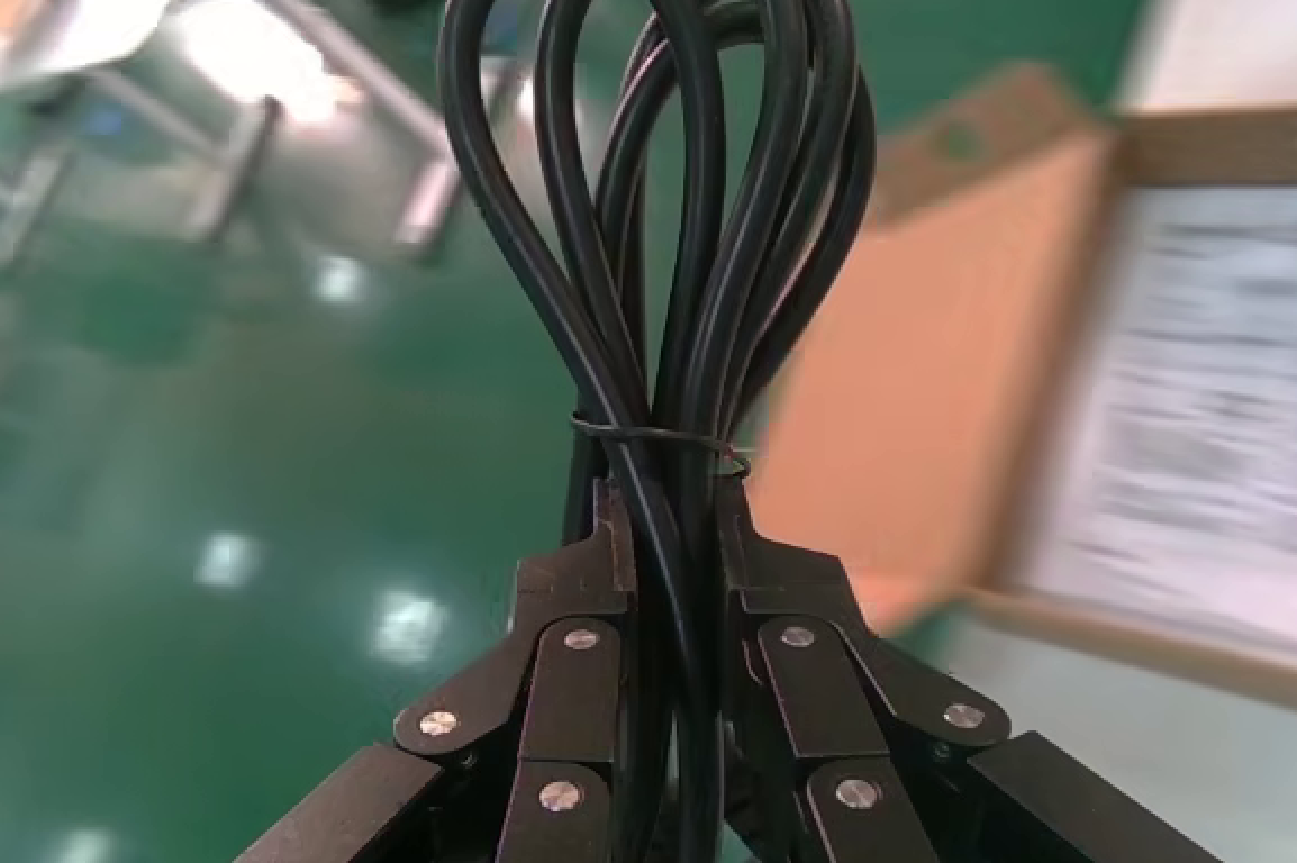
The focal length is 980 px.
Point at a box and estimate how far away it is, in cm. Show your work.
Location: (1158, 416)
Edges: (1145, 664), (1175, 114)
Span in the image = sqrt((1175 - 1145)**2 + (664 - 114)**2) = 551 px
Physical span ~ 24.6 cm
Distance from the camera = focal length * physical span / span in the image = 980 * 24.6 / 551 = 43.8 cm
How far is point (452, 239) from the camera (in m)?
2.111
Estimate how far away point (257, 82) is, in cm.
283.5
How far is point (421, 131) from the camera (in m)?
2.302
